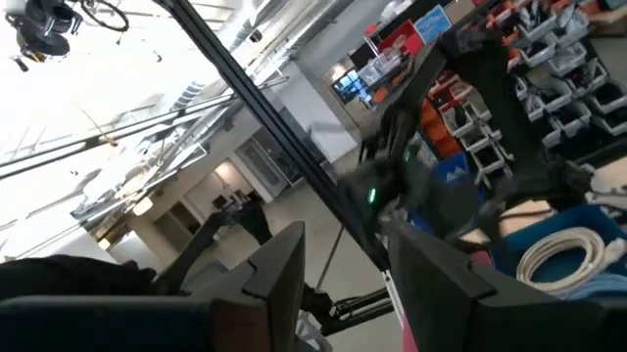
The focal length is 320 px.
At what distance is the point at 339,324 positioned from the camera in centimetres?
82.1

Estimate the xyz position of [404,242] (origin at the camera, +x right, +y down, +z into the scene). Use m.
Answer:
(0.025, 0.018, 0.089)

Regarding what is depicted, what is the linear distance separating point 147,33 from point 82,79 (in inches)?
29.37

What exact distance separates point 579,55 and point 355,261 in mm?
2124

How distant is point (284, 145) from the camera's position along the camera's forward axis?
648mm

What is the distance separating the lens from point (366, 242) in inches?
27.00

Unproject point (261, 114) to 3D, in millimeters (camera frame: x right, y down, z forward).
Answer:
(-108, -127, 638)

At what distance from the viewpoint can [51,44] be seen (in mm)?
2147

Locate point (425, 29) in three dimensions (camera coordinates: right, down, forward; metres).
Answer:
(0.673, -0.899, 1.902)

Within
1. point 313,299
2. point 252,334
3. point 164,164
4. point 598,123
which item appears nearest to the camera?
point 252,334

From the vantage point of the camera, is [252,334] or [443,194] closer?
[252,334]

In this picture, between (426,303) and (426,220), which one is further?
(426,220)

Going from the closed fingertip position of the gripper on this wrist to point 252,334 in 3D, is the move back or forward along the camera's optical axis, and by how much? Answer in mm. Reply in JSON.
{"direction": "back", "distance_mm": 60}

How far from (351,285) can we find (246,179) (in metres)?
3.031

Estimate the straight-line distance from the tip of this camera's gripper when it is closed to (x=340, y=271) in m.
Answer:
2.923

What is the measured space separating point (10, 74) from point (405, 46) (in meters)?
2.978

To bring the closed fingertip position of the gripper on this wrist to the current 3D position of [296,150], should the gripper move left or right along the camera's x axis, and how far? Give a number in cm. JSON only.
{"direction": "left", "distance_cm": 4.8}

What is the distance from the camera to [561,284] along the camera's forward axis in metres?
0.462

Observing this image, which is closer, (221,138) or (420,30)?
(420,30)

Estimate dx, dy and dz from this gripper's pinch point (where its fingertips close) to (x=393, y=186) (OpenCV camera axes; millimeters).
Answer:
(91, -8, 298)

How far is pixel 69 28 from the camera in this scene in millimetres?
2147

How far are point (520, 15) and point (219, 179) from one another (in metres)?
4.393

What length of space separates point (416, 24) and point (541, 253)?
174.0cm

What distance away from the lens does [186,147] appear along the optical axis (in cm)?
502.5

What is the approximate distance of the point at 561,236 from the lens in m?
0.534

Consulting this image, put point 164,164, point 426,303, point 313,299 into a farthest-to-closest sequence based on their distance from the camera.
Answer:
1. point 164,164
2. point 313,299
3. point 426,303

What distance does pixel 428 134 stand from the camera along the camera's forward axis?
250.3 cm
